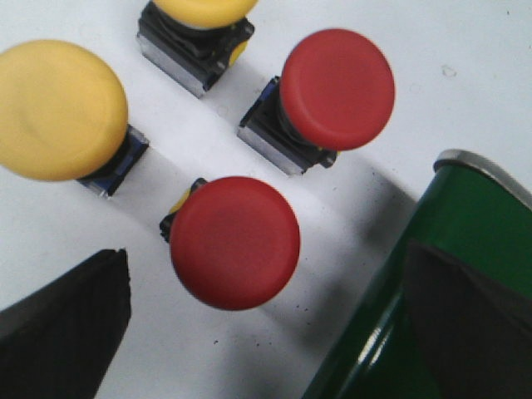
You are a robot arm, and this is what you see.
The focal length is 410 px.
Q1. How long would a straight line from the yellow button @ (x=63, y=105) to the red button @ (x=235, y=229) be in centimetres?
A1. 5.7 centimeters

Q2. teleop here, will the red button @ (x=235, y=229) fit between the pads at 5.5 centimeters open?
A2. Yes

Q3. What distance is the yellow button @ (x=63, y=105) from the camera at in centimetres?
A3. 10.9 centimeters

